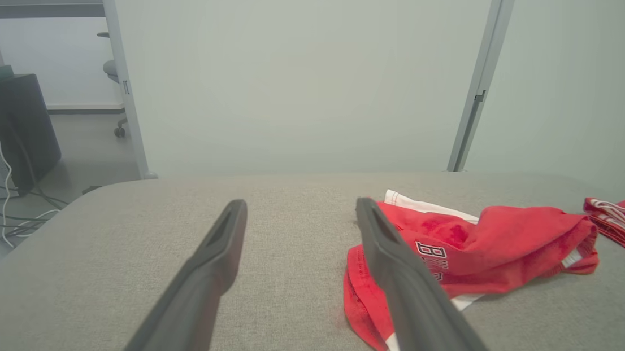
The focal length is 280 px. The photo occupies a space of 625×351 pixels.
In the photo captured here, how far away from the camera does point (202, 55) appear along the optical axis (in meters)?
0.716

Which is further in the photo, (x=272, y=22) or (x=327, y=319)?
(x=272, y=22)

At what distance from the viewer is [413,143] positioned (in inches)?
35.26

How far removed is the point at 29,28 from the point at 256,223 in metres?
3.212

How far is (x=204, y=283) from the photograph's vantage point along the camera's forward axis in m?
0.067

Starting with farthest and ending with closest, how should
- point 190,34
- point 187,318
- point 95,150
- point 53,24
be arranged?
point 53,24 → point 95,150 → point 190,34 → point 187,318

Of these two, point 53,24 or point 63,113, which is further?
point 63,113

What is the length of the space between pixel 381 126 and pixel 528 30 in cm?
49.1

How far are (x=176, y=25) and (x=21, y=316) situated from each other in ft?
2.214

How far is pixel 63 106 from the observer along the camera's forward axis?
8.128 ft

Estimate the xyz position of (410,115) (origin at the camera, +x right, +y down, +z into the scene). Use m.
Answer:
(0.296, -0.181, 0.855)

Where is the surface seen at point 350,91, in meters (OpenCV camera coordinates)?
(0.106, -0.237, 0.803)

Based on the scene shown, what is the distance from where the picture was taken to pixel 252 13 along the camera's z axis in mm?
692

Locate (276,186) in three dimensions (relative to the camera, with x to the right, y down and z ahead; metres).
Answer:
(-0.064, 0.020, 0.482)

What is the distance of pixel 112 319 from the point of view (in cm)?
23.4

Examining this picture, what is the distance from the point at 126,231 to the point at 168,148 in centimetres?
51.4

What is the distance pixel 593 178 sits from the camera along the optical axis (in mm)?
1052

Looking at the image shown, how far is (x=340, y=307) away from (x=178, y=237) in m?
0.215

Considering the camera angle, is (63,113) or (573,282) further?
(63,113)

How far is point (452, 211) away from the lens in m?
0.401

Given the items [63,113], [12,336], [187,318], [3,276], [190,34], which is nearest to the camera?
[187,318]

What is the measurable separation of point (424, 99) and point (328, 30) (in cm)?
34.5

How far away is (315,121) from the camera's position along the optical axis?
2.712 feet
